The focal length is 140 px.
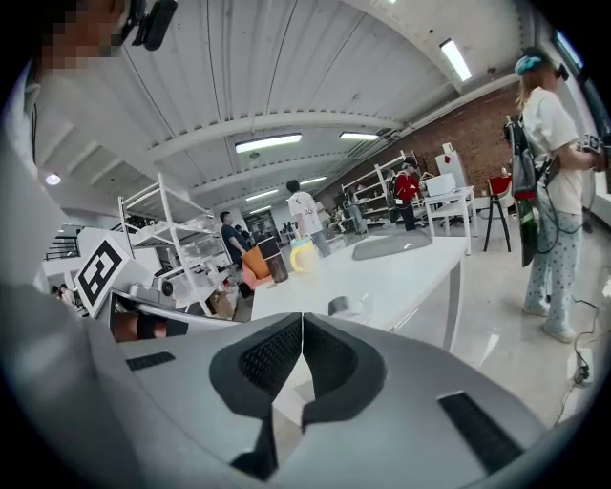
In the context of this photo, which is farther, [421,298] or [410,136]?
[410,136]

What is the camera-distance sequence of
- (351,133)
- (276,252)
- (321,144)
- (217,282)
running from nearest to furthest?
(276,252) → (217,282) → (351,133) → (321,144)

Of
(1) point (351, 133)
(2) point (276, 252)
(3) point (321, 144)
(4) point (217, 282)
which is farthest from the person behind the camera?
(3) point (321, 144)

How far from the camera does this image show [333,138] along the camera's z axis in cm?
311.8

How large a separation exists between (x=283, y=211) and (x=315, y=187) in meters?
1.55

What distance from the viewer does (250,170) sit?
3.48 m

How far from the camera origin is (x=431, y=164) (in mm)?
2555

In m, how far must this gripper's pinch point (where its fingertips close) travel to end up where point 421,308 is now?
0.30

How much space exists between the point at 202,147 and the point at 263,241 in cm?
268.2

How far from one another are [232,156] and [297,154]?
5.373ft

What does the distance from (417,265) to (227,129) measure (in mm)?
2725

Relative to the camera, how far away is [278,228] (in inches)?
178.44

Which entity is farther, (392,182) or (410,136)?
(410,136)

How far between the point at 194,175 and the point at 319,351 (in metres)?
3.89

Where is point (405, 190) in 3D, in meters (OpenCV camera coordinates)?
(1.561, -0.816, 1.955)

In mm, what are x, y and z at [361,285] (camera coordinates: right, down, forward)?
(172, 135, 428)

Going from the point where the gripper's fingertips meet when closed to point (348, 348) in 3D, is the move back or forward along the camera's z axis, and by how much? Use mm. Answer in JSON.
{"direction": "back", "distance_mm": 46}

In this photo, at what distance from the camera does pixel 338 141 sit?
3.30m

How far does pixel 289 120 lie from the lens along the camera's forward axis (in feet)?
6.54

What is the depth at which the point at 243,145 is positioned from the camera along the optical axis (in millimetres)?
2066

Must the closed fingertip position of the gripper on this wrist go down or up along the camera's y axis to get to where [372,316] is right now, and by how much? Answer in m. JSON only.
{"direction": "down", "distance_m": 0.112}

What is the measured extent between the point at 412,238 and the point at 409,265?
0.874ft

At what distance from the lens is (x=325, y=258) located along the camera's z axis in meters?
0.84

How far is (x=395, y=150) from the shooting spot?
3.32 m

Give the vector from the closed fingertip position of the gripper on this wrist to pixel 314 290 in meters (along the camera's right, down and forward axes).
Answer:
(0.036, 0.123, 0.399)

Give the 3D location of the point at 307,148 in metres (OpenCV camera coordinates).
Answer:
(0.035, -2.381, 3.299)

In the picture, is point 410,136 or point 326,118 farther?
point 410,136
